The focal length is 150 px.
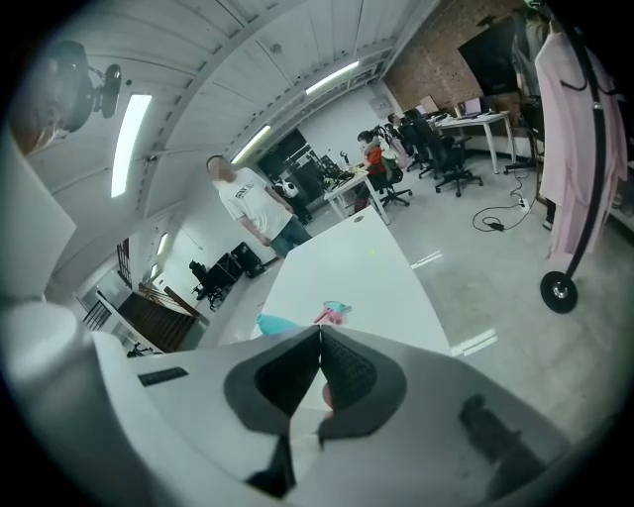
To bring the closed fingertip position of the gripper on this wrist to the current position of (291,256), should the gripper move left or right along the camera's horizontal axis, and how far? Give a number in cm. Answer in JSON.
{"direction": "left", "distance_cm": 17.5}

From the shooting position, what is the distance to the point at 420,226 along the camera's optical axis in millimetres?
1589

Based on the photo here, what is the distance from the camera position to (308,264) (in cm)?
71.6

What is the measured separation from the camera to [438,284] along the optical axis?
1.007 m

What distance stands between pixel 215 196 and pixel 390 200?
12.471ft

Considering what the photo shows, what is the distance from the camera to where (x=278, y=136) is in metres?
3.957

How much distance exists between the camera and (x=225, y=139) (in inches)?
100.20

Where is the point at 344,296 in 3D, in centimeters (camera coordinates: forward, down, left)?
(42.8, 12.9, -7.0)

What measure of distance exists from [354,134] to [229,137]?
377.3 centimetres

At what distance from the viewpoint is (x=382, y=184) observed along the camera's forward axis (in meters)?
1.998

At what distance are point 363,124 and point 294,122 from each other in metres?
2.213

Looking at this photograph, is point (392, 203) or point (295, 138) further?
point (295, 138)

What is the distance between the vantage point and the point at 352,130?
4.063 metres

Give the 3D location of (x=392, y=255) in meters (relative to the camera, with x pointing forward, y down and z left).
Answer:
(0.426, 0.010, -0.218)

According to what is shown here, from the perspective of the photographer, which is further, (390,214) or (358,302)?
(390,214)

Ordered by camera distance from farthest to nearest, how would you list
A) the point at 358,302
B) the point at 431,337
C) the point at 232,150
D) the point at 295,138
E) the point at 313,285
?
the point at 295,138, the point at 232,150, the point at 313,285, the point at 358,302, the point at 431,337

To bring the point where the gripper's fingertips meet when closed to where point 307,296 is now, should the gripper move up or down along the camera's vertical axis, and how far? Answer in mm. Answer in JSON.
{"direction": "down", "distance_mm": 108}

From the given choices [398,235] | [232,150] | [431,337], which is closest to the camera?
[431,337]

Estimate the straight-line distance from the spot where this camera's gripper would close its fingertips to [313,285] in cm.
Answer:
46.6

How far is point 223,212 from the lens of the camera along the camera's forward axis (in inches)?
125.09

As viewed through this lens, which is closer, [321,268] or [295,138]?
[321,268]

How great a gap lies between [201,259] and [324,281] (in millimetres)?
5046

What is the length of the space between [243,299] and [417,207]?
3.895 m

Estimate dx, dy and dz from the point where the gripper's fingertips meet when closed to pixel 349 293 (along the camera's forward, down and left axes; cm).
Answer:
(31.9, 6.7, -9.1)

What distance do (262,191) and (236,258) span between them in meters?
3.028

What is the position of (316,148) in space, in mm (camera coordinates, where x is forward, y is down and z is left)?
(4514, -3601, 140)

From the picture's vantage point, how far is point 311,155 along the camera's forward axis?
466.9 centimetres
